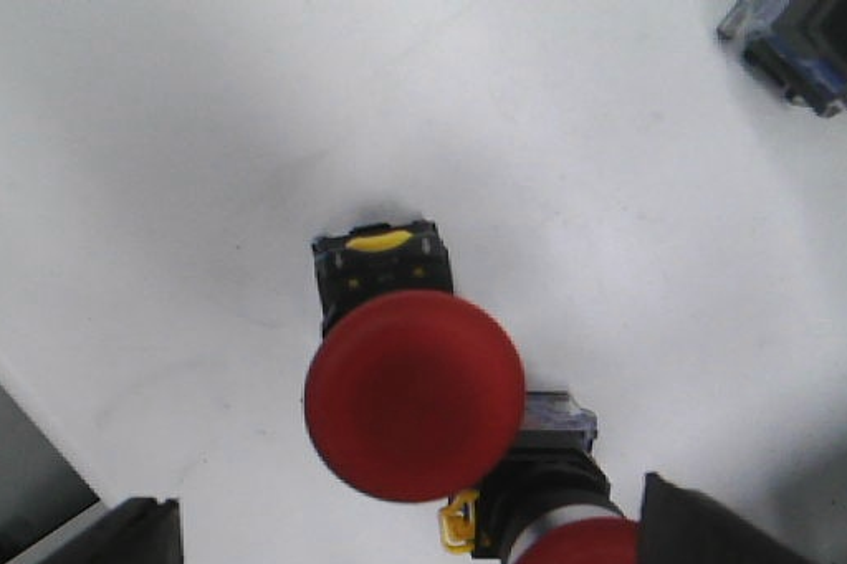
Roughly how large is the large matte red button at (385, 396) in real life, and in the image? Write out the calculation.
Real span ≈ 3.8 cm
Edges: (305, 396), (523, 396)
Apparent span = 523 − 305 = 218 px
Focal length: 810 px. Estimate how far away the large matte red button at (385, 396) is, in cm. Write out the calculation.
Depth = focal length × real span / apparent span = 810 × 3.8 / 218 = 14.1 cm
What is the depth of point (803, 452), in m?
0.240
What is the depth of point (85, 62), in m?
0.181
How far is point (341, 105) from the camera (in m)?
0.191
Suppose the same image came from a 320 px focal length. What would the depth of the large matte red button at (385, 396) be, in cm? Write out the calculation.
Depth = focal length × real span / apparent span = 320 × 3.8 / 218 = 5.6 cm
